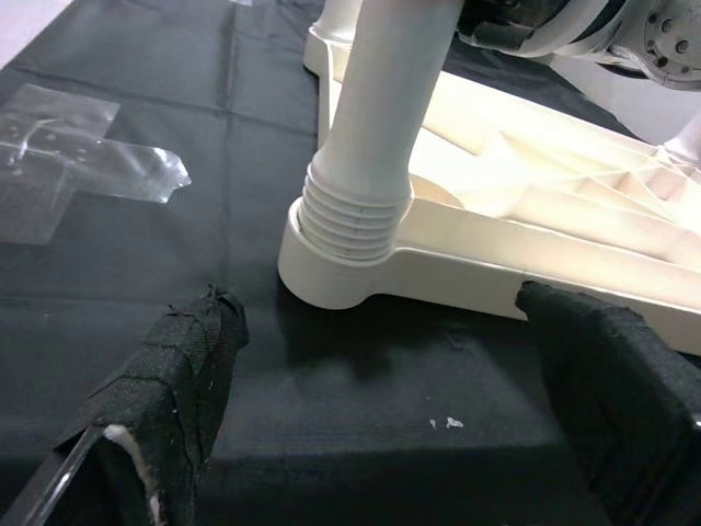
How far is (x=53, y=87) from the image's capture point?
274 mm

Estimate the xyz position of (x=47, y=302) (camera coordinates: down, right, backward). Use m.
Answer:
(0.015, -0.117, -0.166)

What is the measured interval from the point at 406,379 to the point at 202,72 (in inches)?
11.96

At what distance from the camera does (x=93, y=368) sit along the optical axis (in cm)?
15.3

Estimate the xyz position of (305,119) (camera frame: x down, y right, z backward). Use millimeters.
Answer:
(-114, -41, -355)

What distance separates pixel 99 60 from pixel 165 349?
336 mm

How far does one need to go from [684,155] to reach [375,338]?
518 mm

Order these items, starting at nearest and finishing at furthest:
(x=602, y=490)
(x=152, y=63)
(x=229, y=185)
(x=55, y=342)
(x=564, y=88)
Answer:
(x=602, y=490), (x=55, y=342), (x=229, y=185), (x=152, y=63), (x=564, y=88)

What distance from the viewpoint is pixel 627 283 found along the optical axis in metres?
0.242

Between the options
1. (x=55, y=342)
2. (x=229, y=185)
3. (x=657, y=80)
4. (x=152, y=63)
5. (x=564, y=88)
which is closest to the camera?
(x=55, y=342)

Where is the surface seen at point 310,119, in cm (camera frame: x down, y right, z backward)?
(-11.5, -3.7, -35.8)

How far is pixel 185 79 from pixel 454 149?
0.236 m

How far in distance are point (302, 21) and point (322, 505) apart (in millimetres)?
580

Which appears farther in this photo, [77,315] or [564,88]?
[564,88]

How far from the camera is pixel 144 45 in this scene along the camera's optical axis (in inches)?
14.28

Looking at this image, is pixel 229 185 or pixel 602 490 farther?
pixel 229 185

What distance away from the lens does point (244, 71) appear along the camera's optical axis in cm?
38.9

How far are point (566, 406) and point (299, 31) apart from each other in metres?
0.555

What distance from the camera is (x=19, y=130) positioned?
233mm

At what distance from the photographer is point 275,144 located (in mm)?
310

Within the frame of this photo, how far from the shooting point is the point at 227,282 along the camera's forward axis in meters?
0.201

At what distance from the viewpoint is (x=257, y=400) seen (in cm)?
16.4

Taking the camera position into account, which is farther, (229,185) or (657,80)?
(229,185)
